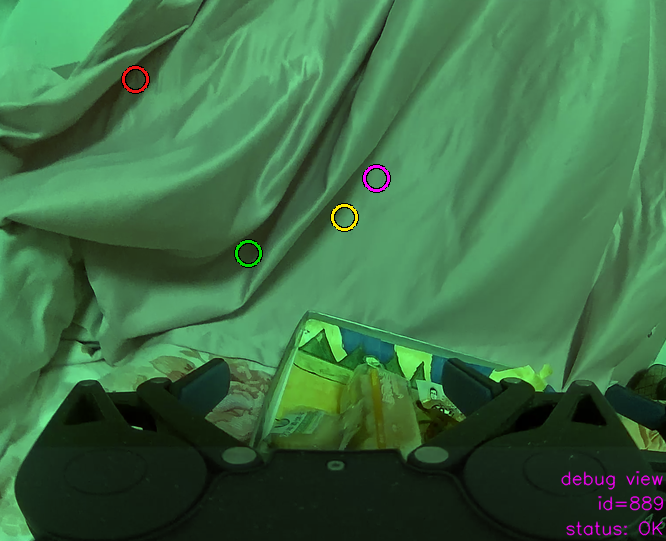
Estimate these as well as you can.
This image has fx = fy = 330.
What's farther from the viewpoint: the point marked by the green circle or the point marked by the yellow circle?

The point marked by the yellow circle, by depth.

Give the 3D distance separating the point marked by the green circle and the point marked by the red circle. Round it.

roughly 26 cm

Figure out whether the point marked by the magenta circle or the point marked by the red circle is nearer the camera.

The closer one is the point marked by the red circle.

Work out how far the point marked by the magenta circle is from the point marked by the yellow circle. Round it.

Somewhere around 7 cm.

